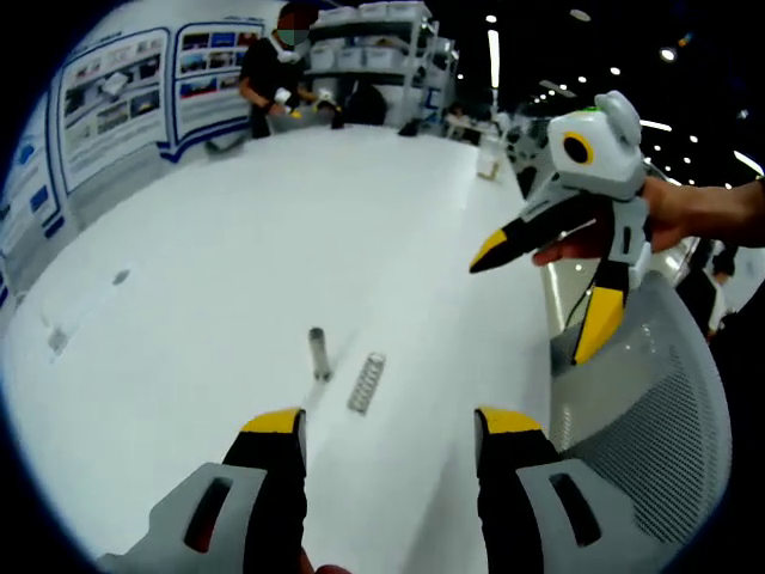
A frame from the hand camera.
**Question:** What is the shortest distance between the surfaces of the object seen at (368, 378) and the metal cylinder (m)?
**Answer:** 0.02 m.

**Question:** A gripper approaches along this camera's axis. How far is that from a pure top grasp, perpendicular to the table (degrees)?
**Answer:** 48 degrees.

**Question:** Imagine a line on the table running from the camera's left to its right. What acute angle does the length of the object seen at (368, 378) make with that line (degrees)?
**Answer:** 69 degrees.

